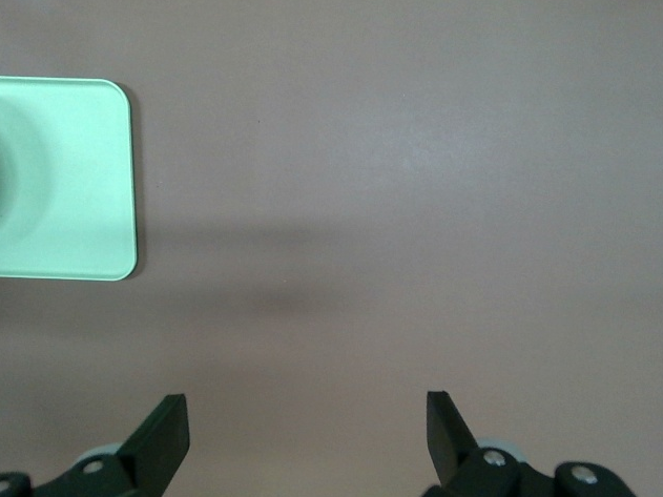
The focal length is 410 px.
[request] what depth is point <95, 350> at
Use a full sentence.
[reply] The camera sees point <95, 350> at a depth of 59.0 cm.
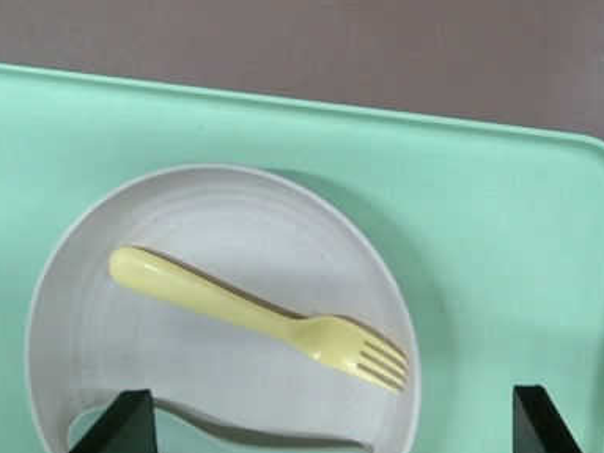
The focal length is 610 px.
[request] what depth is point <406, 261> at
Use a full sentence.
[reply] The camera sees point <406, 261> at a depth of 29.8 cm.
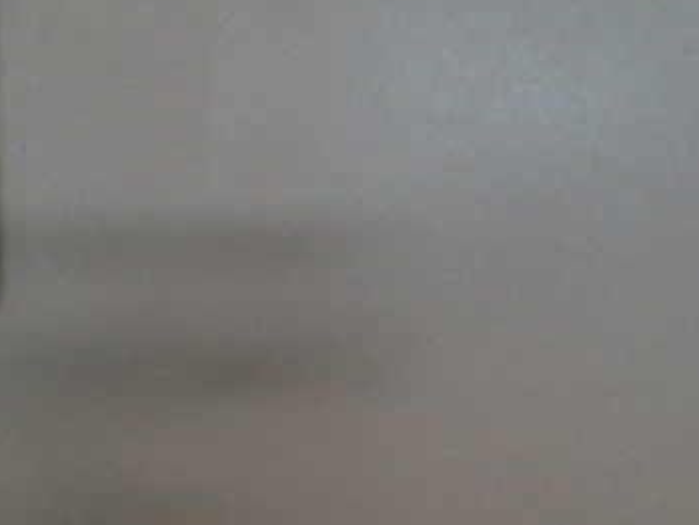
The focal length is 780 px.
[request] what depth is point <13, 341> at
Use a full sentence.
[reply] The camera sees point <13, 341> at a depth of 57.0 cm.
